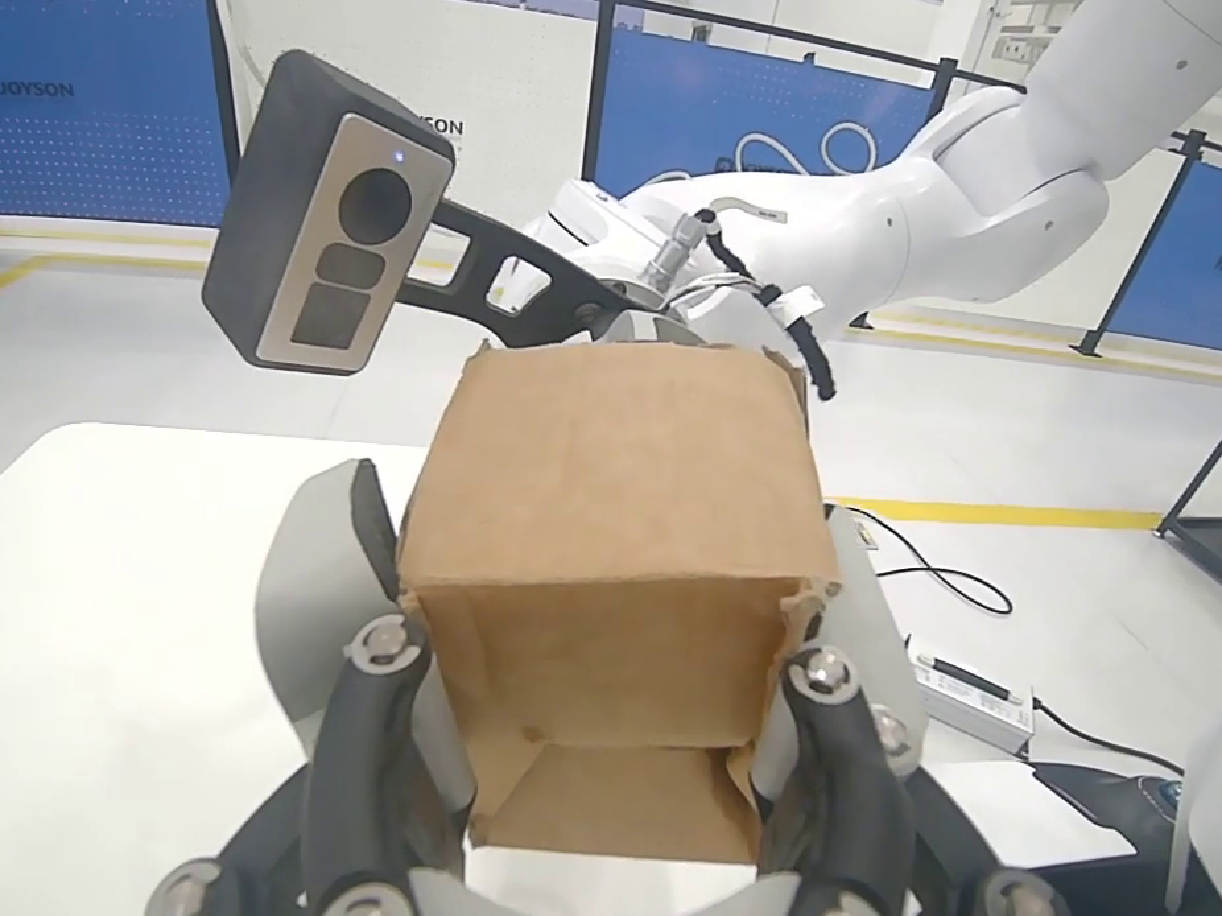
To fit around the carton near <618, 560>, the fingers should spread 0.062 m.
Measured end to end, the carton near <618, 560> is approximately 0.103 m.
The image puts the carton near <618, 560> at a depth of 0.094 m.
